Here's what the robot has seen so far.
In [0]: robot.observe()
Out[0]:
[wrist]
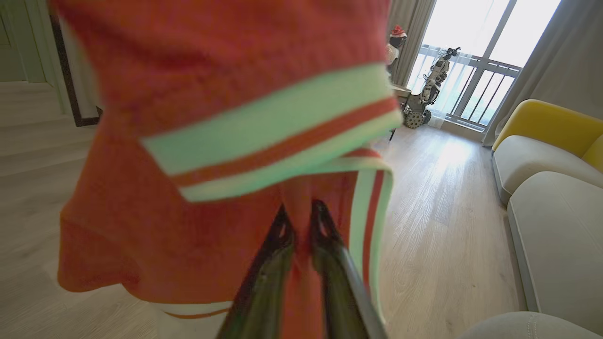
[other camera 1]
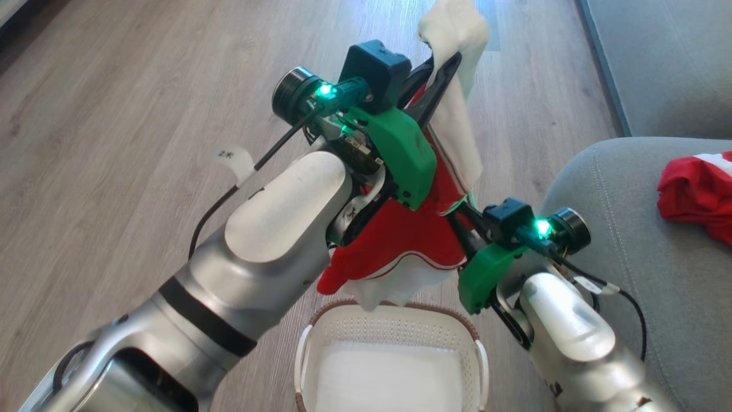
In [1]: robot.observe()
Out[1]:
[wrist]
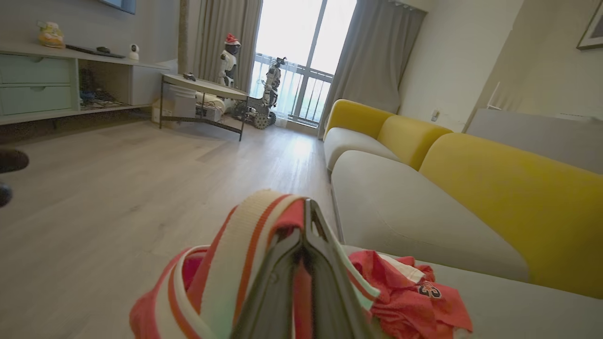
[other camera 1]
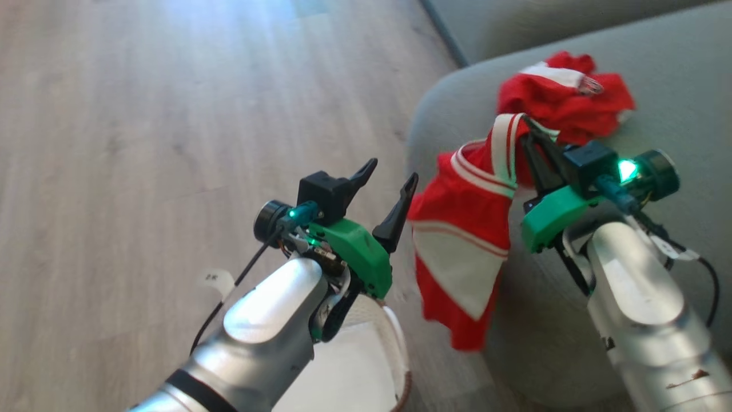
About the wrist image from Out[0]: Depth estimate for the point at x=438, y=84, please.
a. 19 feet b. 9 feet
b
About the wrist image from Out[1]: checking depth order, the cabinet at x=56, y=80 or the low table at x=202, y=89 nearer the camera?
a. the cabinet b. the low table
a
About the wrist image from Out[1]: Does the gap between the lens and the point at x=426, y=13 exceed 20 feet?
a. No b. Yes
a
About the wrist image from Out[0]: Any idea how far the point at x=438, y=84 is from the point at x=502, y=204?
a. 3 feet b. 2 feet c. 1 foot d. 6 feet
d
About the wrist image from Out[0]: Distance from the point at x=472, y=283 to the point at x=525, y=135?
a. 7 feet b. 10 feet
a
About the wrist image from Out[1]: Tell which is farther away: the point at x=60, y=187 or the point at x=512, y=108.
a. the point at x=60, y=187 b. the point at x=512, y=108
b
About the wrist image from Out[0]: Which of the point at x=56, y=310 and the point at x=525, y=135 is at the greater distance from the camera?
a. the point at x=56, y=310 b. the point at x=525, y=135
b
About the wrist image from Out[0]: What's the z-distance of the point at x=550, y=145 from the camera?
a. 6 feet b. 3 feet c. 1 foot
a
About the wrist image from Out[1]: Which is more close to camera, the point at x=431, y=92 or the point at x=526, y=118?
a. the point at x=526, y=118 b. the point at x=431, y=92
a
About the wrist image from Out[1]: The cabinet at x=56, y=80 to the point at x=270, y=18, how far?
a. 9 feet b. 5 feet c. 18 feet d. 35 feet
a
